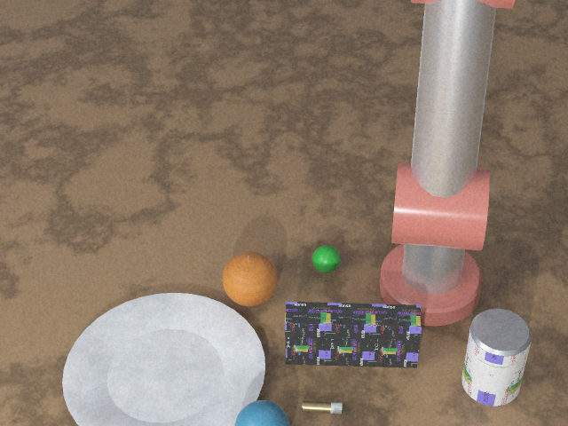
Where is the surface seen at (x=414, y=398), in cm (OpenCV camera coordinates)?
(16.6, 23.6, 127.5)

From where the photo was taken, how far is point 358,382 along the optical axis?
4.247 ft

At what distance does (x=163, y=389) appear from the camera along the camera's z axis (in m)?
1.288

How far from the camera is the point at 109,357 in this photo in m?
1.325

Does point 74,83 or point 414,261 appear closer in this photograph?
point 414,261

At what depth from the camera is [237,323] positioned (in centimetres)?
135.1

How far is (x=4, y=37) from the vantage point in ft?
6.194

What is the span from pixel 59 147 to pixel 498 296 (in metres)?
0.752

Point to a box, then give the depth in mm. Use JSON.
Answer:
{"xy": [352, 335], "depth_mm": 1268}

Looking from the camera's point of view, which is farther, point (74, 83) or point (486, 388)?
point (74, 83)

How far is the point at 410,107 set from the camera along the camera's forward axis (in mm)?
1708

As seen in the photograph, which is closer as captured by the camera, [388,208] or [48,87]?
[388,208]

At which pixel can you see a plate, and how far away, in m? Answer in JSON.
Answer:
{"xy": [164, 365], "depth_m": 1.316}

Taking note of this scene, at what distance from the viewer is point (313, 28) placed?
1888 mm

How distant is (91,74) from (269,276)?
0.644m

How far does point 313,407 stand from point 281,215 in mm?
364

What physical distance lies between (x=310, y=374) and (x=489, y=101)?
25.86 inches

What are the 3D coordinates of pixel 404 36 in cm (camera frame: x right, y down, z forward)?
(22.4, -32.9, 186.3)

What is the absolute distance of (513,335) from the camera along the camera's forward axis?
120.4 cm
